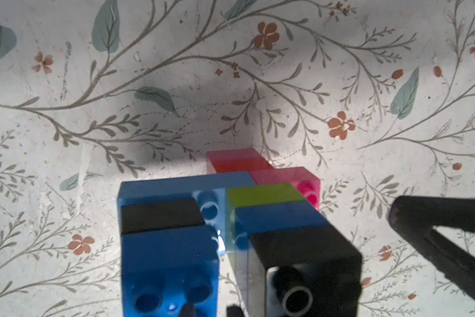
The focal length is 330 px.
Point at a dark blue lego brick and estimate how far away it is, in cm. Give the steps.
Position in the image: (170, 262)
Opposite edges: (121, 293), (218, 285)
Span in pixels = sqrt((218 - 121)^2 + (293 - 285)^2) = 97 px
Physical span: about 3.0 cm
Depth = focal length * physical span / span in pixels = 330 * 3.0 / 97 = 10.2 cm
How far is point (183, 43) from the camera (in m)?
0.187
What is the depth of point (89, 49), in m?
0.178
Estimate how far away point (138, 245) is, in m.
0.112
